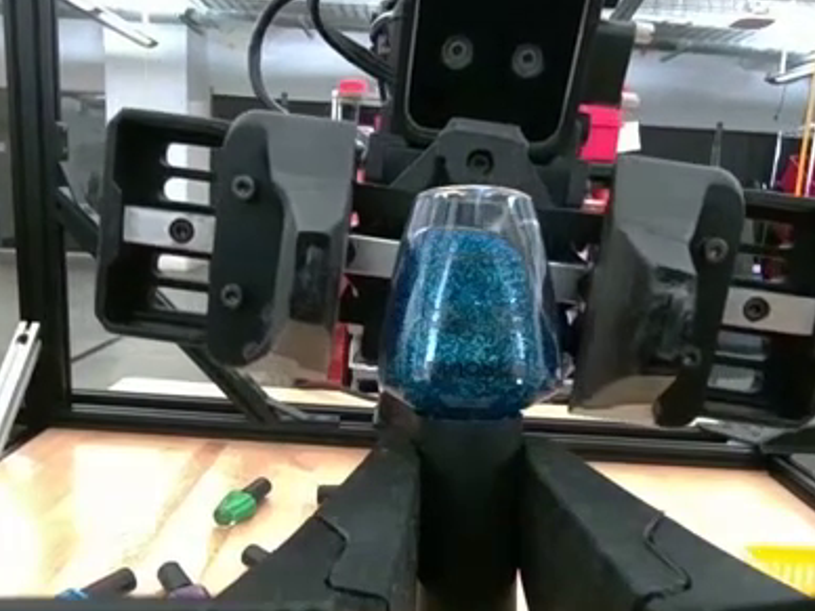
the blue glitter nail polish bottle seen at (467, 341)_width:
2 centimetres
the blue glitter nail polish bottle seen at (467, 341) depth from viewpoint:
9 centimetres
